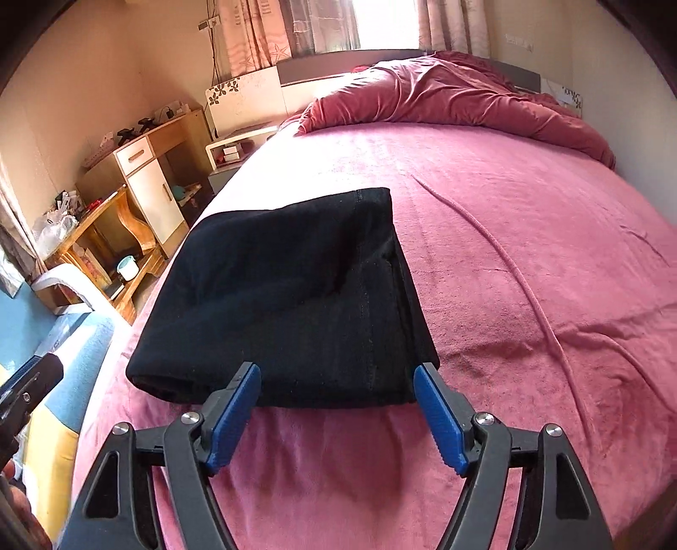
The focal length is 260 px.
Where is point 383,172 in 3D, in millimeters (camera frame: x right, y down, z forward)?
(96, -250, 481)

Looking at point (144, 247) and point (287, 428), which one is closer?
point (287, 428)

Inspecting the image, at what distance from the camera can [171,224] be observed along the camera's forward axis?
126.3cm

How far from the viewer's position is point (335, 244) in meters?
0.23

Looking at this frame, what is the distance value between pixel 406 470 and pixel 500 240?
0.30m

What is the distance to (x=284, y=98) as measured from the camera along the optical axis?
1277mm

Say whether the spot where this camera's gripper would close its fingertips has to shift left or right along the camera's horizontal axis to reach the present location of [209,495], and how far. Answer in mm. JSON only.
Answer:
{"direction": "left", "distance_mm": 32}

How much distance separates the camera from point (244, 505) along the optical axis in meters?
0.15

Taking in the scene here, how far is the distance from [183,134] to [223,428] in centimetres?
221.8

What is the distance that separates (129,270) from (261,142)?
1149 mm

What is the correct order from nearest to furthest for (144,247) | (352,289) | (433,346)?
(433,346) → (352,289) → (144,247)

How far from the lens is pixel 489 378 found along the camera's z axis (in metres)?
0.19

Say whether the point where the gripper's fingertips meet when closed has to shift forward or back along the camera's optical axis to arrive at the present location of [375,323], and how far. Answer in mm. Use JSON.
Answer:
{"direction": "forward", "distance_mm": 50}

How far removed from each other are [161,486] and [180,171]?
7.379 feet

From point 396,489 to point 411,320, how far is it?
13.1cm

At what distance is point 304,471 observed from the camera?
0.558 ft

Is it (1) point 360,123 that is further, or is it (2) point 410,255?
(1) point 360,123

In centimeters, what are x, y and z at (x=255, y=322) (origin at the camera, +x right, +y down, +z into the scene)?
(-6.5, 2.2, 20.3)

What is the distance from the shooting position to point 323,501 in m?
0.15

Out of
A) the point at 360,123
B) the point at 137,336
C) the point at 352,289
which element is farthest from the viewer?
the point at 360,123

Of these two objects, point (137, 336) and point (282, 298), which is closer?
point (282, 298)

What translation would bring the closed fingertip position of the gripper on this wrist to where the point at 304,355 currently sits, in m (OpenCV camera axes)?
(-0.024, 0.005, 0.047)

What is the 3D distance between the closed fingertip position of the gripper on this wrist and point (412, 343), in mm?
66

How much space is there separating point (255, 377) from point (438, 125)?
1.04 m

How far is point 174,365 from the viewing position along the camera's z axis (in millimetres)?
170

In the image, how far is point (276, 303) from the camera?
0.21m

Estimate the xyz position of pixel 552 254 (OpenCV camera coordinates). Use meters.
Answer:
(0.304, -0.058, 0.269)
